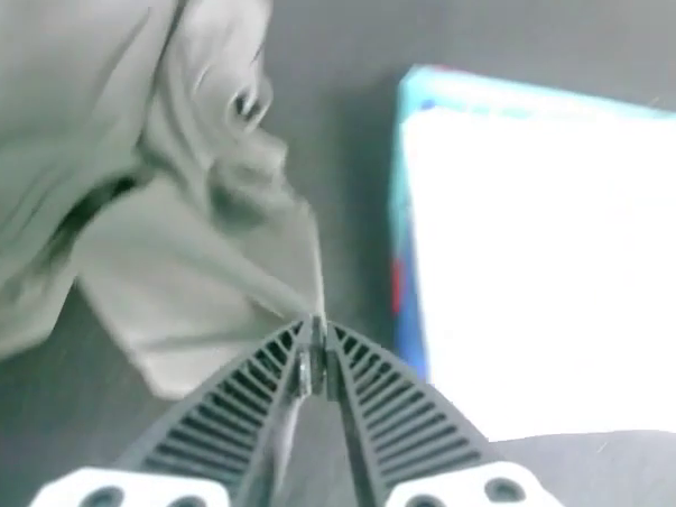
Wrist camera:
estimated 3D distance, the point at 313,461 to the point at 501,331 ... 12.9 cm
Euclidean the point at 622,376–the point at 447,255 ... 10.0 cm
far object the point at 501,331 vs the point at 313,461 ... the point at 313,461
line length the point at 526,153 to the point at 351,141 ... 10.8 cm
